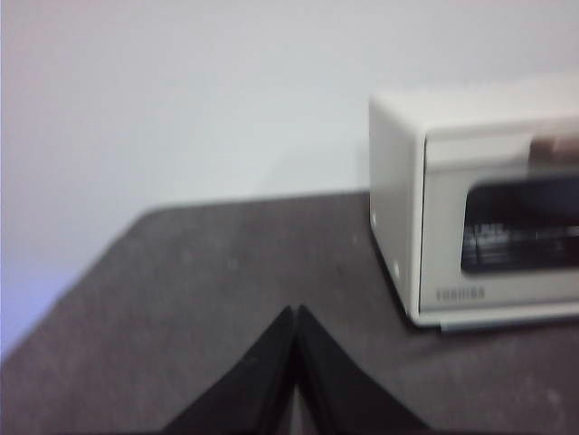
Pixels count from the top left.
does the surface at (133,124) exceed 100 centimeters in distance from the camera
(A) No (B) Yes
A

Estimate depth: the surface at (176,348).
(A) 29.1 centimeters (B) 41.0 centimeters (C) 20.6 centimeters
B

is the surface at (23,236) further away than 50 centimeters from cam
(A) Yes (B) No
A

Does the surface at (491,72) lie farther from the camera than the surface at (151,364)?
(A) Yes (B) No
A

